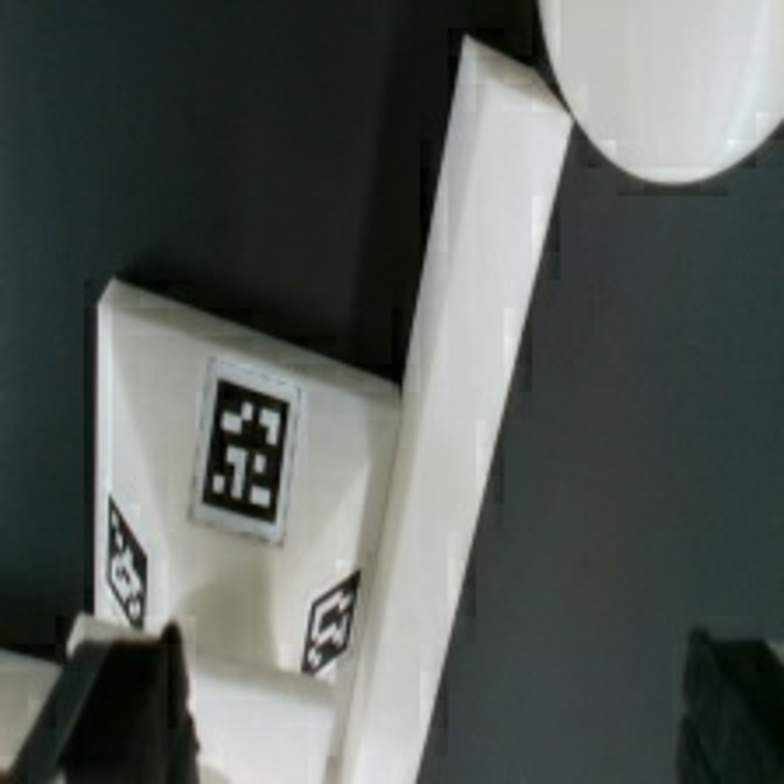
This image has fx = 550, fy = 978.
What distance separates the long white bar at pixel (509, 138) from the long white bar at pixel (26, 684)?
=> 18.7cm.
